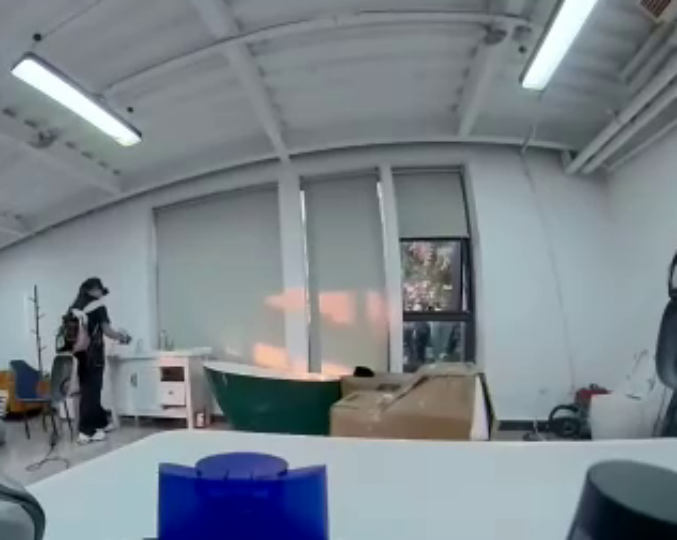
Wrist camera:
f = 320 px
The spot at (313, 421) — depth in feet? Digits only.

8

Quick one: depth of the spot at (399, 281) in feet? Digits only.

10

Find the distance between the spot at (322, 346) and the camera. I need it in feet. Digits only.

10

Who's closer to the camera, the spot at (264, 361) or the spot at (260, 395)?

spot at (260, 395)

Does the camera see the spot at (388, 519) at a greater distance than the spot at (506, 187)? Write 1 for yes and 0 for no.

0

